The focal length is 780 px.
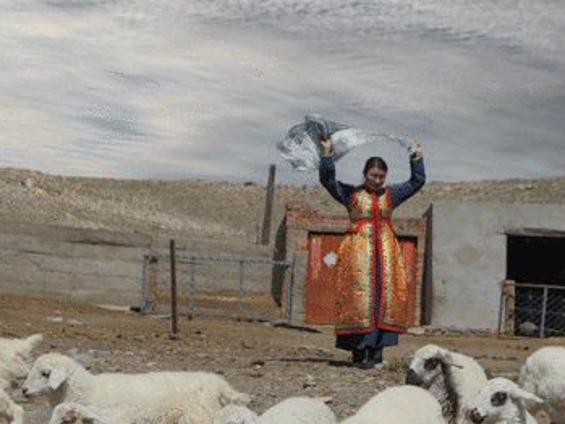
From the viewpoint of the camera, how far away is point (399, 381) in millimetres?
8413

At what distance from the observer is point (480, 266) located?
1793cm

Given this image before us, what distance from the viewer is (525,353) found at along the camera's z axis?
13.9 metres

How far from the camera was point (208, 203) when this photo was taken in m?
55.7

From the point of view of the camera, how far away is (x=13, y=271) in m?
19.4

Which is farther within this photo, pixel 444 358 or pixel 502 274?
pixel 502 274

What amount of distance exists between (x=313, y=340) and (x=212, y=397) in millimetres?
10146

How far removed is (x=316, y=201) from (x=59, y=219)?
16072 millimetres

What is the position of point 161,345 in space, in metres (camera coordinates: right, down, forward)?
(-1.84, 2.04, 11.98)

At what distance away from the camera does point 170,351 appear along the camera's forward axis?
1110 centimetres

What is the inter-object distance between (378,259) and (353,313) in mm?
663

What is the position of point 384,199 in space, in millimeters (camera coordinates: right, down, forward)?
(1140, -136, 8620)

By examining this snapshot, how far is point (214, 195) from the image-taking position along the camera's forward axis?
188ft

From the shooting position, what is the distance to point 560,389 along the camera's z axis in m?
5.76

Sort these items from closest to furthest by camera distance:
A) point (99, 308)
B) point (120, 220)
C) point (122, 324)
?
1. point (122, 324)
2. point (99, 308)
3. point (120, 220)

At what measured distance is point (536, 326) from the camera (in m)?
19.3

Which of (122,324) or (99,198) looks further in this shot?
(99,198)

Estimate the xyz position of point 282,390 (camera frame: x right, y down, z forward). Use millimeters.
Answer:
(1, 1847, 7998)

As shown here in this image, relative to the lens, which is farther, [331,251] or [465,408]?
[331,251]

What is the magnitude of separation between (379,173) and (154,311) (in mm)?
11276

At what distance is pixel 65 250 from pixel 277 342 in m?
7.48

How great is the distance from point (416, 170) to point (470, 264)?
33.0ft

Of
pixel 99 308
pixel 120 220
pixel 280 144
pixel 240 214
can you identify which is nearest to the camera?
pixel 280 144
